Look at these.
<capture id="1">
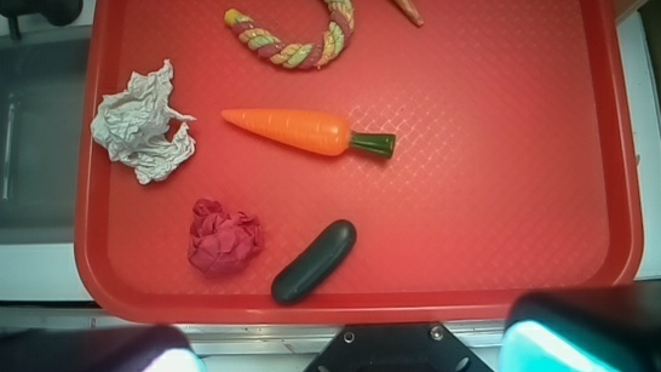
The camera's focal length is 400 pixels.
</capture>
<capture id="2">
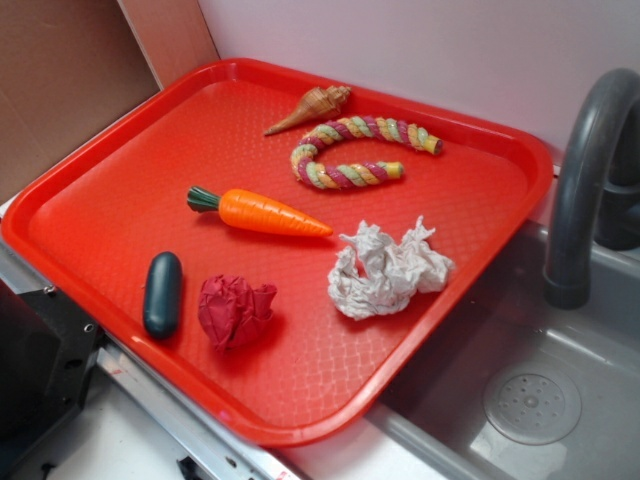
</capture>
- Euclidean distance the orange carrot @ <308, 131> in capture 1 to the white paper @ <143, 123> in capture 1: 11 cm.
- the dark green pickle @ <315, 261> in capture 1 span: 7 cm.
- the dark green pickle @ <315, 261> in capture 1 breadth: 2 cm.
